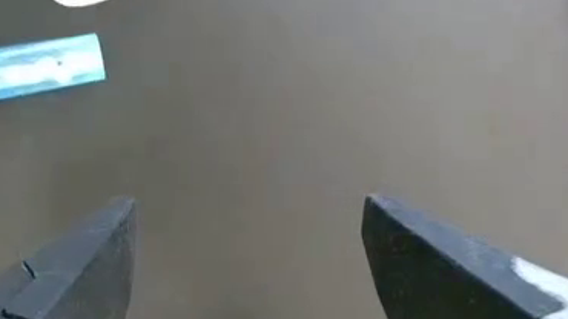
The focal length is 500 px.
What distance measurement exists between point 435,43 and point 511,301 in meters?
0.25

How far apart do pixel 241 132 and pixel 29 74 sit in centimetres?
10.7

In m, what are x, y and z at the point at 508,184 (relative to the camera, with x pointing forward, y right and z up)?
(0.309, 0.128, -0.014)

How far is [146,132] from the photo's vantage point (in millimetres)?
245

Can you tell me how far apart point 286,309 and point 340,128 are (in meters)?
0.10

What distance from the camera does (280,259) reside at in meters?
0.27

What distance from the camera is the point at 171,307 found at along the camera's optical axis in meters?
0.25

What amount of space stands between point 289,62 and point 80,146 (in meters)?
0.12

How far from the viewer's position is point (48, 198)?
231 millimetres

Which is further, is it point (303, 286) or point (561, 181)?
point (561, 181)

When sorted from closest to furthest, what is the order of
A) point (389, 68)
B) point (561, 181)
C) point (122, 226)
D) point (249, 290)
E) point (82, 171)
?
1. point (122, 226)
2. point (82, 171)
3. point (249, 290)
4. point (389, 68)
5. point (561, 181)

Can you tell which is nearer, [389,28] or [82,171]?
[82,171]

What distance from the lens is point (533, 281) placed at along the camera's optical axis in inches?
2.88

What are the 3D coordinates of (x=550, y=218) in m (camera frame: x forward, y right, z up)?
(0.318, 0.154, -0.034)

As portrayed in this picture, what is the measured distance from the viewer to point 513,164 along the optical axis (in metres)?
0.31

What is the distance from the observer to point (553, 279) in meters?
0.07

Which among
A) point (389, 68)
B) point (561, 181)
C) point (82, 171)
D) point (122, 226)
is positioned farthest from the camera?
point (561, 181)

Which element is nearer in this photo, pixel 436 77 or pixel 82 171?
pixel 82 171

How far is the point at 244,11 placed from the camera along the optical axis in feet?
0.85

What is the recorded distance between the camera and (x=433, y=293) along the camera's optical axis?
8.4 cm

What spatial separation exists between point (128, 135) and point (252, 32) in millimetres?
84

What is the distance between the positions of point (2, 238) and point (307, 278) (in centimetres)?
15.5

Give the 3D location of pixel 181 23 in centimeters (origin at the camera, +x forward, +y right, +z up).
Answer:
(25.0, -5.3, 7.0)
